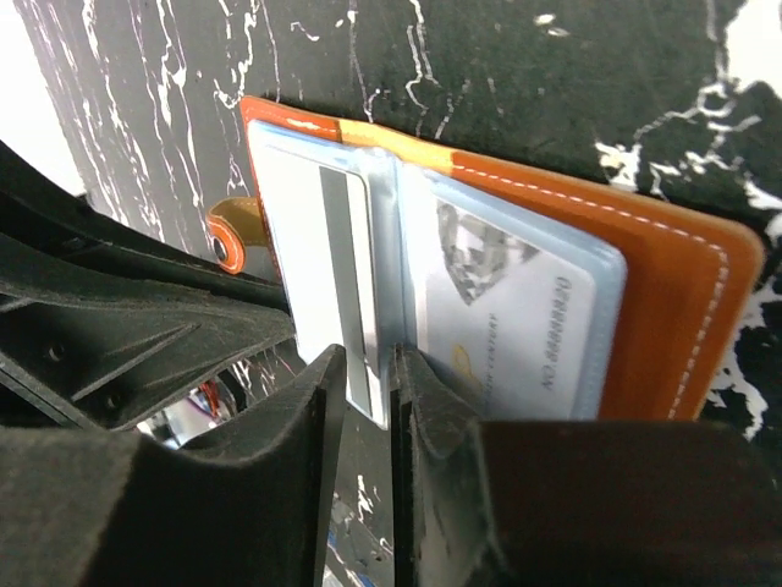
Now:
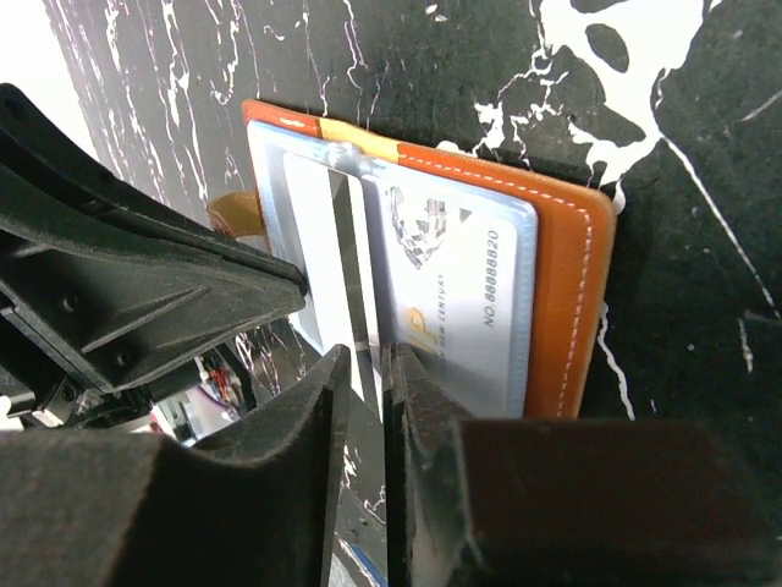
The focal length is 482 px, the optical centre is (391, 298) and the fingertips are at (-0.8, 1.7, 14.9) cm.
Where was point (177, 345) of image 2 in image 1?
[168, 382]
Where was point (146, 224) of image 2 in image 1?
[132, 259]
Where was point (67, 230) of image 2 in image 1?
[52, 282]
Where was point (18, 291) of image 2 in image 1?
[3, 348]
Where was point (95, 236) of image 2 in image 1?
[81, 285]
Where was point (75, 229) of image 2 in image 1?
[60, 279]
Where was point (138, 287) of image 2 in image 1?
[126, 330]
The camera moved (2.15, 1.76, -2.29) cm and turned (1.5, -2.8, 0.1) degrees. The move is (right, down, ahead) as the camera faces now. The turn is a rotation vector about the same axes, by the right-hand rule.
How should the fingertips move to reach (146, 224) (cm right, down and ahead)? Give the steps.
Same point in image 1: (132, 259)
Lens distortion: small
Corrected for the turn = (132, 259) rotated by (-1.5, 2.8, -0.1) degrees = (162, 273)
Parallax in y = 273 - 224 = 49 px
Pixels from centre = 273 - 298 = -25 px
Depth = (focal length * move down - pixels from centre * move ahead) / parallax = (482 * 1.76 - (-25) * (-2.29)) / 49 = (848.32 - 57.25) / 49 = 791.07 / 49 = 16.1 cm
Right of the camera = (x - centre x) * depth / focal length = (146 - 391) * 16.1 / 482 = -8.2 cm
Down from the camera = (y - centre y) * depth / focal length = (224 - 298) * 16.1 / 482 = -2.5 cm
Offset = (right, down, depth) - fingertips = (-8.2, -2.5, 16.1) - (-0.8, 1.7, 14.9) = (-7.4, -4.2, 1.2) cm
Is that point where the fingertips would close? no
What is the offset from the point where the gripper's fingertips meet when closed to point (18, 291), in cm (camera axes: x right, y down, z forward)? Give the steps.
Same point in image 1: (3, 348)
Lens distortion: small
Corrected for the turn = (3, 348) rotated by (-1.5, 2.8, -0.1) degrees = (39, 359)
Parallax in y = 359 - 291 = 68 px
Pixels from centre = 359 - 298 = 61 px
Depth = (focal length * move down - pixels from centre * move ahead) / parallax = (482 * 1.76 - 61 * (-2.29)) / 68 = (848.32 - (-139.69)) / 68 = 988.01 / 68 = 14.5 cm
Right of the camera ~ -11.4 cm
Down from the camera ~ -0.2 cm
Offset = (right, down, depth) - fingertips = (-11.4, -0.2, 14.5) - (-0.8, 1.7, 14.9) = (-10.6, -1.9, -0.4) cm
Is that point where the fingertips would close? no
